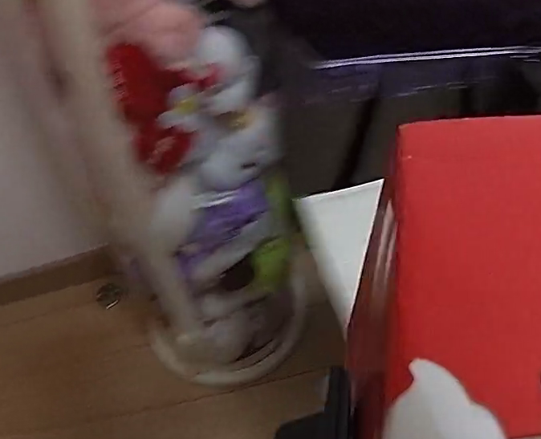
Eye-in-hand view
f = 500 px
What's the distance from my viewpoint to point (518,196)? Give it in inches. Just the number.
3.5
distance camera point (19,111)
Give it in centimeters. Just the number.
65.2
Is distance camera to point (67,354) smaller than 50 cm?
no
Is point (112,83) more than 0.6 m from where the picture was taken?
no
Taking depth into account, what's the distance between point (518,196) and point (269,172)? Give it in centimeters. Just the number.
47.7
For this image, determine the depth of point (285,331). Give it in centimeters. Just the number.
76.6
